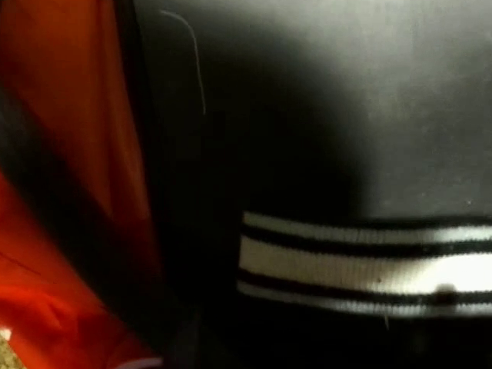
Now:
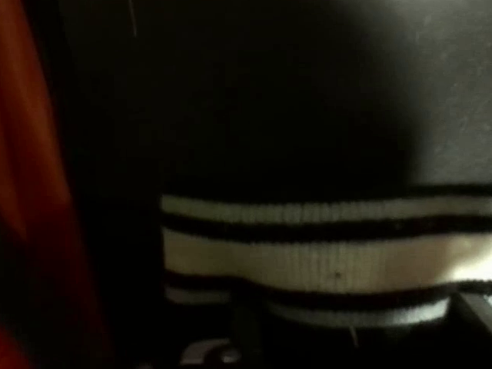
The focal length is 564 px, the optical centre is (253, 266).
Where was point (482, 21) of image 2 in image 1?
[452, 105]
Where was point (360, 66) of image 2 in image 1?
[365, 135]
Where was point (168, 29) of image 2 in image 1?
[228, 110]
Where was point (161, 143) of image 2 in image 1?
[219, 188]
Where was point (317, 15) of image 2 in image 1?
[334, 101]
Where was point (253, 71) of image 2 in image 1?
[288, 138]
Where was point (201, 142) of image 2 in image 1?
[248, 188]
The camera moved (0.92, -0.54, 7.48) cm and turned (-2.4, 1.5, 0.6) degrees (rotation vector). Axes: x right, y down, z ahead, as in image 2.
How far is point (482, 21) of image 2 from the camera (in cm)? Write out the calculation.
Match in image 1: (452, 105)
Lens distortion: small
Corrected for the turn = (452, 105) rotated by (2.4, -1.5, -0.6) degrees = (436, 79)
Disparity in y = 79 - 21 = 58 px
Pixels from centre = 79 - 266 = -187 px
Depth = (focal length * move down - pixels from centre * move ahead) / disparity = (564 * (-0.54) - (-187) * 7.48) / 58 = (-304.56 - (-1398.76)) / 58 = 1094.2 / 58 = 18.9 cm
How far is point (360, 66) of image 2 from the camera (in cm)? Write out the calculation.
Match in image 1: (365, 135)
Lens distortion: small
Corrected for the turn = (365, 135) rotated by (2.4, -1.5, -0.6) degrees = (349, 109)
Disparity in y = 109 - 66 = 43 px
Pixels from centre = 109 - 266 = -157 px
Depth = (focal length * move down - pixels from centre * move ahead) / disparity = (564 * (-0.54) - (-157) * 7.48) / 43 = (-304.56 - (-1174.36)) / 43 = 869.8 / 43 = 20.2 cm
